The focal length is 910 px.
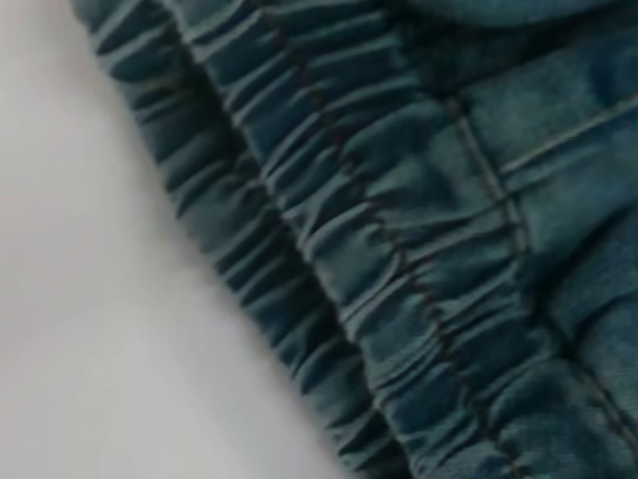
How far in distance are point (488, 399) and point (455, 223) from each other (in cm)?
3.7

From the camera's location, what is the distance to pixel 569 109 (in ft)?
0.57

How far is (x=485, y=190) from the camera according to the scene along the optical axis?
0.581 feet

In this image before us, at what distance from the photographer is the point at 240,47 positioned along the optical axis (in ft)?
0.58

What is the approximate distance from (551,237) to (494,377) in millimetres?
31

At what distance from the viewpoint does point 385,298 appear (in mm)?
182

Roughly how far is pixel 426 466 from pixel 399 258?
0.04 meters

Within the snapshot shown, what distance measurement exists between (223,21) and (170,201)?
48 millimetres

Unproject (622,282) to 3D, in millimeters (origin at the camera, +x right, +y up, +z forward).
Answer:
(62, -9, 185)

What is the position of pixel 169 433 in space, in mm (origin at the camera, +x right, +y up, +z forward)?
(-33, -43, 206)

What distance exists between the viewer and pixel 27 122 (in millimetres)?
211

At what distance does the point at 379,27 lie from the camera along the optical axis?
0.18 m

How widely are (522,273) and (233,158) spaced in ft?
0.21

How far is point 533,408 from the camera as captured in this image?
0.18 metres

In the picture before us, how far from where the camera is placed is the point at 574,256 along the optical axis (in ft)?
0.61

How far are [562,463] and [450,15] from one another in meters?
0.09

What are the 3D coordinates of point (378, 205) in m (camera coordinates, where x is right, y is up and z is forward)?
(0.012, 0.007, 0.180)

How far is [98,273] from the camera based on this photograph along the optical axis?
208mm
